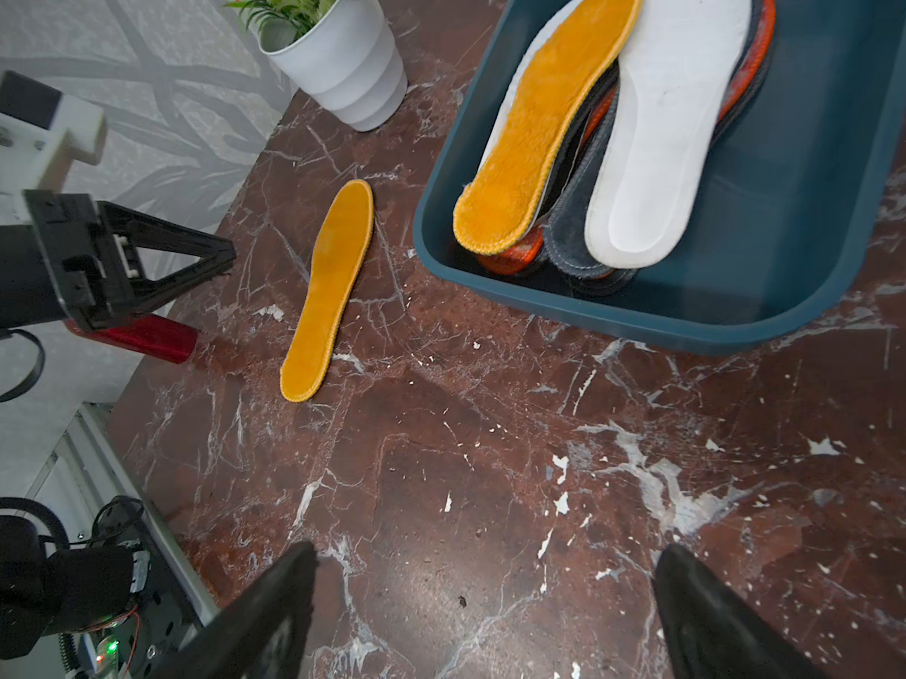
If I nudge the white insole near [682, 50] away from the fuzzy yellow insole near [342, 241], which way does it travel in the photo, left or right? right
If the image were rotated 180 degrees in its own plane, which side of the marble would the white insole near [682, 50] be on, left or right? left
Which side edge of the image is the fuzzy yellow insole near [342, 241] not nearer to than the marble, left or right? right
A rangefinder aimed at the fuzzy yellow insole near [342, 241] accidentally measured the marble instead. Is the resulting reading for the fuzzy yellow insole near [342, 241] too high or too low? too low
